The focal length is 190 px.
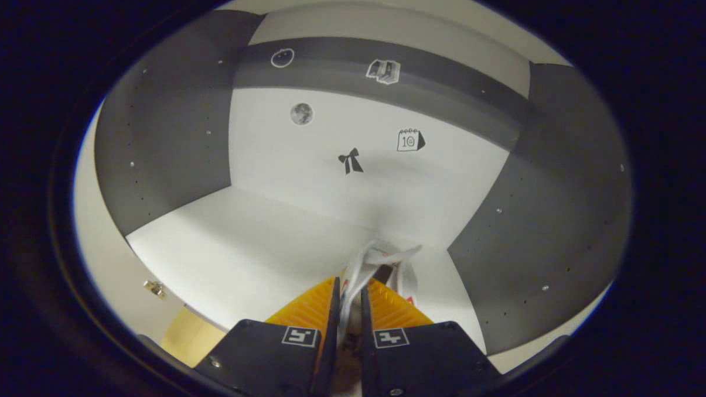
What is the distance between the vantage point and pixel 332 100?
23.9cm

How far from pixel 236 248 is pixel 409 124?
0.304m

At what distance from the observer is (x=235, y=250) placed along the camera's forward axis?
0.654 feet

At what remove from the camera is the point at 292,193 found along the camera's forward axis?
0.342 meters

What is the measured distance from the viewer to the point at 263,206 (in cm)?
32.3

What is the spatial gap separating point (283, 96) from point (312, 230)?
255 millimetres

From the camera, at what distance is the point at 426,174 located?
0.888 feet

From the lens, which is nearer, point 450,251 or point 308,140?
point 308,140

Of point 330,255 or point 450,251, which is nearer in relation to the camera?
point 330,255

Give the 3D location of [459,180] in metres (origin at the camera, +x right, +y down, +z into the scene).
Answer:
(0.168, -0.034, 0.261)

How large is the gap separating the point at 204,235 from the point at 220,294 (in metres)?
0.115

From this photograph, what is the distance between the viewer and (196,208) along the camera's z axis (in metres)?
0.247

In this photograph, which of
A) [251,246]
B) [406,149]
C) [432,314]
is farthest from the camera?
[406,149]

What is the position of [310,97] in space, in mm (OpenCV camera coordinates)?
(-63, -174, 240)

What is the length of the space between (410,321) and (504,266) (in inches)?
7.21

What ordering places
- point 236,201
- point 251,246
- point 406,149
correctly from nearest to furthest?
point 251,246
point 406,149
point 236,201

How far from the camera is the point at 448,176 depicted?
263 mm

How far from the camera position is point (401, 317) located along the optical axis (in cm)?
8.2

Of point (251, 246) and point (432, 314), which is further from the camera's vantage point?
point (251, 246)

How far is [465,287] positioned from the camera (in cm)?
22.7

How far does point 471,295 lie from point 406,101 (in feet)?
1.093

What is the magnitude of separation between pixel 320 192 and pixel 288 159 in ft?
0.290

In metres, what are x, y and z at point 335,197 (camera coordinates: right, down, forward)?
(-0.031, -0.002, 0.328)
